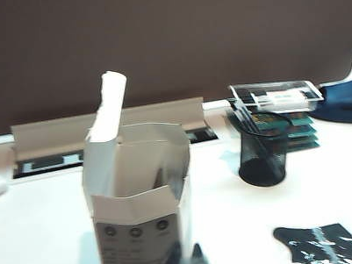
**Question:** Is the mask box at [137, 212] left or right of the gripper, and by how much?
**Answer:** 0.067 metres to the left

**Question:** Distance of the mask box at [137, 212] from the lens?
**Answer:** 0.340 metres

